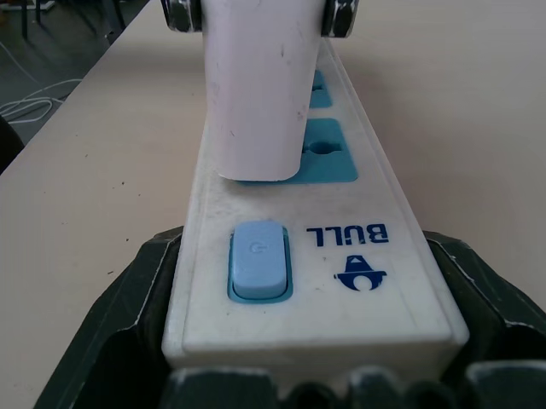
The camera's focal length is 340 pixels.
The width across the pale blue switch works out to 0.012 metres.
The picture puts the pale blue switch at a depth of 0.069 metres.
From where the picture was taken, the blue printed logo is about 0.076 metres away.
As the crow flies, the blue printed logo to the pale blue switch is 0.023 metres.
